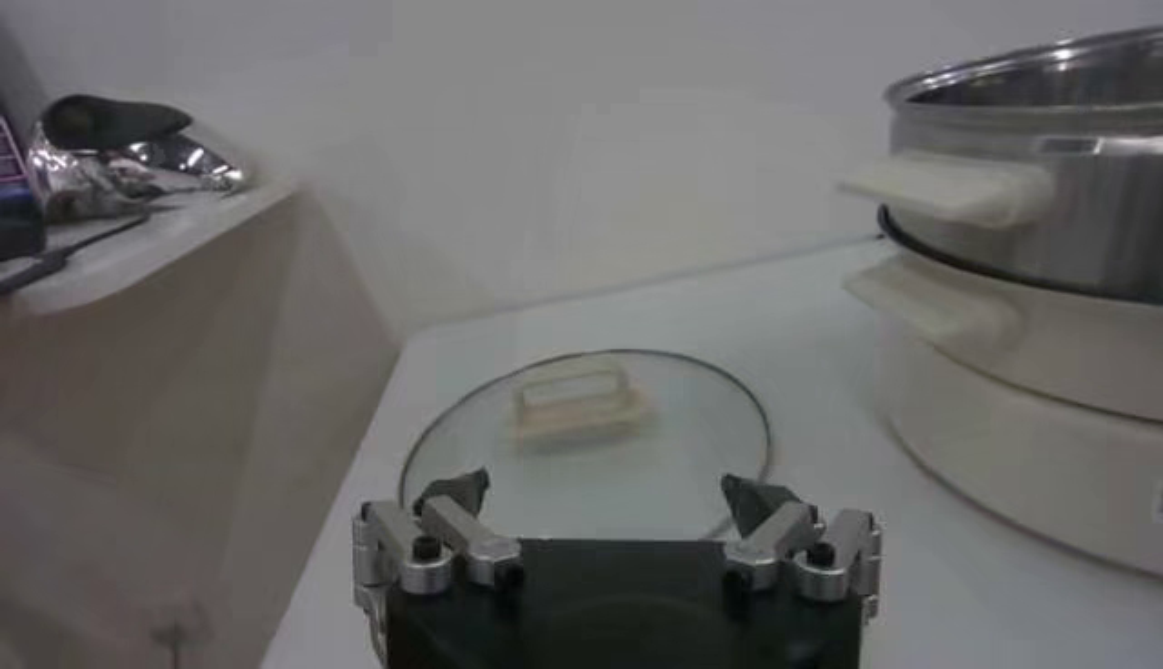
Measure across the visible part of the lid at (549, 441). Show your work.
Real span ≈ 28.2 cm
Opposite edges: (420, 439), (768, 447)
Span in pixels = √((768 - 420)² + (447 - 439)²) = 348 px
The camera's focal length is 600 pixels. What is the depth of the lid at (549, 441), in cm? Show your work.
Distance = focal length · real span / span in pixels = 600 · 28.2 / 348 = 48.6 cm
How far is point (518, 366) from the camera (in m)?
0.601
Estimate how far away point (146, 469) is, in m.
0.786
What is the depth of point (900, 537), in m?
0.338
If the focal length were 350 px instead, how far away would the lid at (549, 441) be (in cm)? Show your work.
Distance = focal length · real span / span in pixels = 350 · 28.2 / 348 = 28.4 cm
